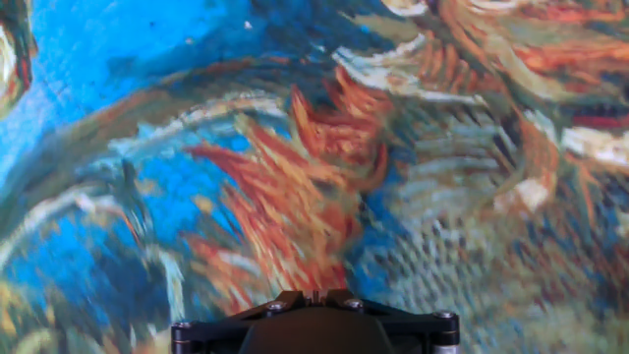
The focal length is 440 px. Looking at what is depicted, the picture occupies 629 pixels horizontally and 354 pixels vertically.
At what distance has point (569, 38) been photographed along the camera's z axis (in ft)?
0.855

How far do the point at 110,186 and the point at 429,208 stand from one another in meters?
0.200

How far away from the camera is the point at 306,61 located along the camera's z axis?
0.861 ft

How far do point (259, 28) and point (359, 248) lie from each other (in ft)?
0.483

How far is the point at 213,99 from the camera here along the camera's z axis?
26.5 cm

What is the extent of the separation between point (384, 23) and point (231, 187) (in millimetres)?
134

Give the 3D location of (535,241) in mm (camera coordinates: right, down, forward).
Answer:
(138, 37, 282)

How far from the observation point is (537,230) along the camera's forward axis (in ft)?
0.923

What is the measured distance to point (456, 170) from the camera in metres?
0.275

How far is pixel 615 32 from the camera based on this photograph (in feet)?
0.855

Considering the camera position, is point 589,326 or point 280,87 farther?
point 589,326

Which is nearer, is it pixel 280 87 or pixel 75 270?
pixel 280 87

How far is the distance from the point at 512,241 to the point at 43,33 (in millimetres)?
311

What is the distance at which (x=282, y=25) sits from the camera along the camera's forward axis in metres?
0.259

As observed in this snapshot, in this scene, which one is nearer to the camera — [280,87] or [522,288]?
[280,87]

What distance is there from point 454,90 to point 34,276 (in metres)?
0.290

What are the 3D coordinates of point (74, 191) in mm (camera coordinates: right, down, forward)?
(-152, 5, 277)

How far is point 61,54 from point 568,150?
30.9 cm

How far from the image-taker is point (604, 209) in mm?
279

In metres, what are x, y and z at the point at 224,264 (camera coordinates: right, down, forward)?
(-0.060, 0.052, 0.286)

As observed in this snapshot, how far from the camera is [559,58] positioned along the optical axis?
263 mm
